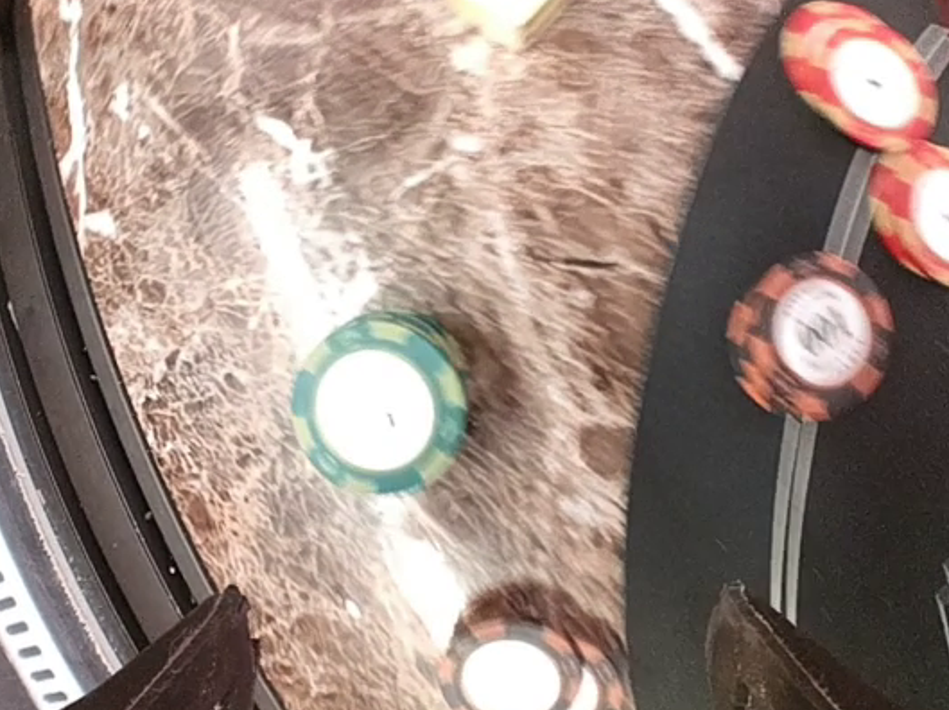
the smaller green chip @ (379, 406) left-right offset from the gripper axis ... Left by 2.3 cm.
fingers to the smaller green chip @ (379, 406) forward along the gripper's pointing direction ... 4.9 cm.
